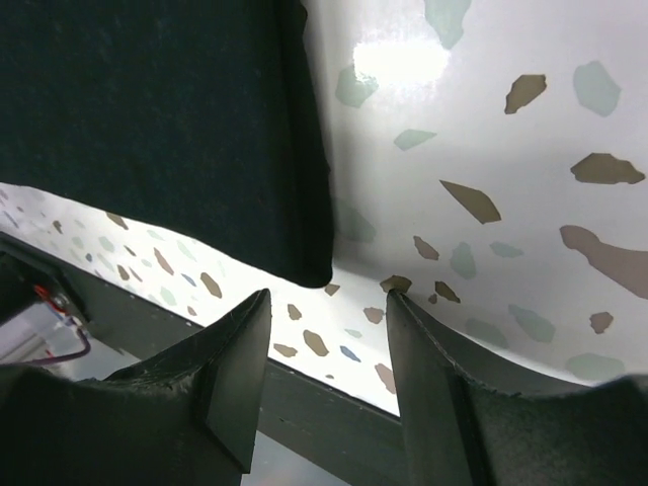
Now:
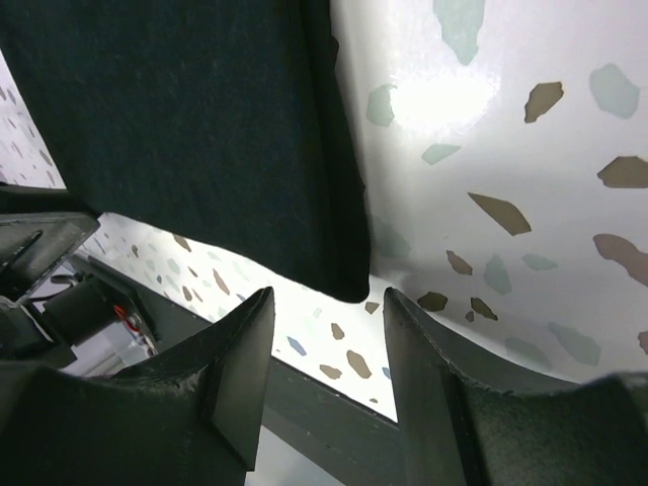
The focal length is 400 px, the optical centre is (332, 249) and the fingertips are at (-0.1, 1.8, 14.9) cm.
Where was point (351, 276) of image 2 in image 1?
[314, 261]
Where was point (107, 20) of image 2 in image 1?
out of view
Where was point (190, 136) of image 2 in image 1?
[128, 105]
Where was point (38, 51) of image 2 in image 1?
out of view
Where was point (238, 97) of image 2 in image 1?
[189, 66]
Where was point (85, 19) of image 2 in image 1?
out of view
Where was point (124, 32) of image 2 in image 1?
out of view
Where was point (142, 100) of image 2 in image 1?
[61, 56]
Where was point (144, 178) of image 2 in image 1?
[69, 149]
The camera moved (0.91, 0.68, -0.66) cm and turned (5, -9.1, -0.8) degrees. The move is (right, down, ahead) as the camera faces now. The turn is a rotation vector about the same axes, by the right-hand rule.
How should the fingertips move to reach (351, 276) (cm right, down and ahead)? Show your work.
Match in image 1: (314, 261)
Lens distortion: small
Corrected for the turn = (314, 261) rotated by (-5, 9.1, 0.8) degrees = (377, 297)
Shift in x = 377 - 351 = 26 px
Pixels from centre = 377 - 332 = 45 px
Depth = (focal length * move right - pixels from centre * move ahead) / shift = (400 * 0.91 - 45 * (-0.66)) / 26 = (364 - (-29.7)) / 26 = 393.7 / 26 = 15.1 cm
Right of the camera = (x - centre x) * depth / focal length = (351 - 332) * 15.1 / 400 = 0.7 cm
Down from the camera = (y - centre y) * depth / focal length = (276 - 249) * 15.1 / 400 = 1.0 cm
Offset = (right, down, depth) - fingertips = (0.7, 1.0, 15.1) - (-0.1, 1.8, 14.9) = (0.8, -0.8, 0.2) cm
Between the fingers? maybe
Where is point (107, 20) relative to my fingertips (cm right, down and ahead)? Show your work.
Match in image 1: out of view, so can't triangulate
Depth by eye ~ 16.5 cm
Right of the camera ~ -9.4 cm
Down from the camera ~ -9.6 cm
Offset = (right, down, depth) - fingertips = (-9.4, -9.6, 16.5) - (-0.1, 1.8, 14.9) = (-9.3, -11.4, 1.6) cm
Between the fingers? no
